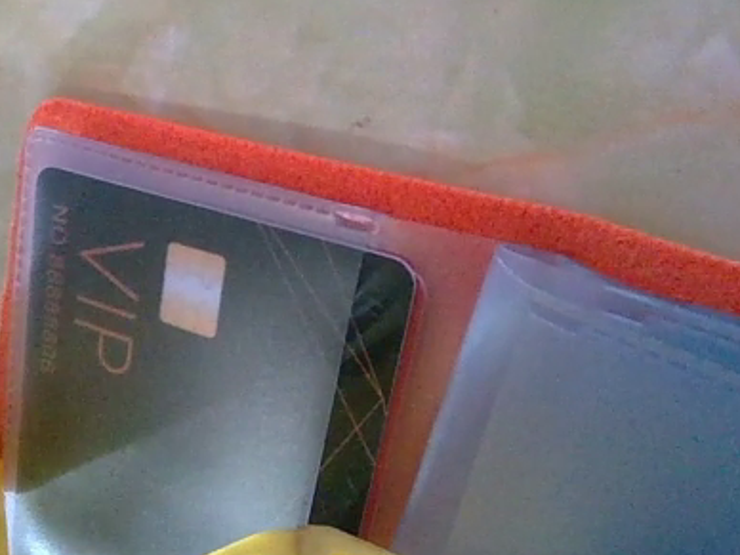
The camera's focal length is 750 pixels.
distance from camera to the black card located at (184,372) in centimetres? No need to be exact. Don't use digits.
Ten centimetres

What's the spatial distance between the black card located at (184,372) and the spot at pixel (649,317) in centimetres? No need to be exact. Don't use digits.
Six centimetres

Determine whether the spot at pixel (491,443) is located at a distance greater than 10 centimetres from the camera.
No

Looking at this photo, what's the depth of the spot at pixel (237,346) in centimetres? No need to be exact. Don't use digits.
Nine centimetres

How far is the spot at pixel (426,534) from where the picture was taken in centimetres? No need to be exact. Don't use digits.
Nine centimetres

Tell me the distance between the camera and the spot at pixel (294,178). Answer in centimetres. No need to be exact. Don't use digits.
Nine centimetres

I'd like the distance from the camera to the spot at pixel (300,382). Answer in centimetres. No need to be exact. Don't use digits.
Nine centimetres

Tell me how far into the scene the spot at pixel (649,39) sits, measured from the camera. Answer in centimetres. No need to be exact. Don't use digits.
Eight centimetres

